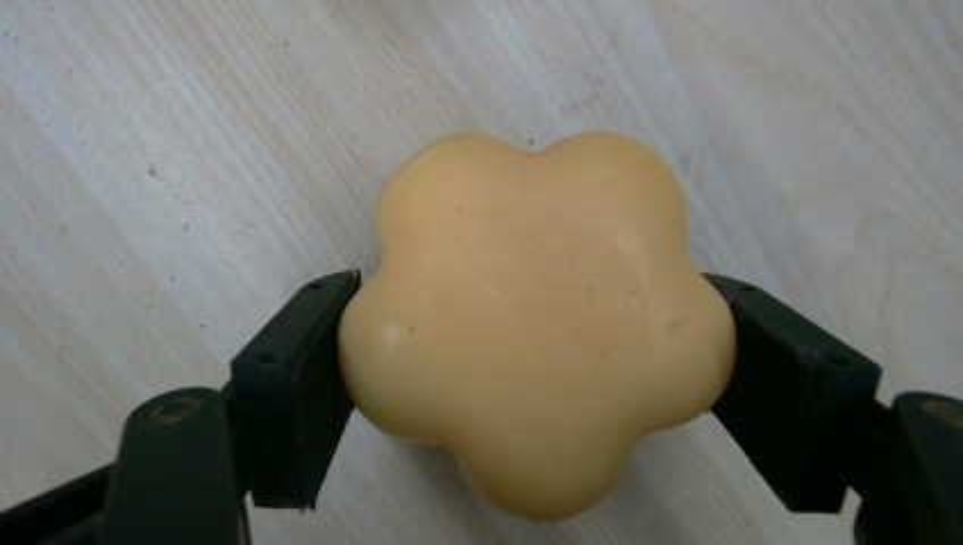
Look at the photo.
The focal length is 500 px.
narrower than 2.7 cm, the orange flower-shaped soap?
no

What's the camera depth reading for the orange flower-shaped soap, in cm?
6.9 cm

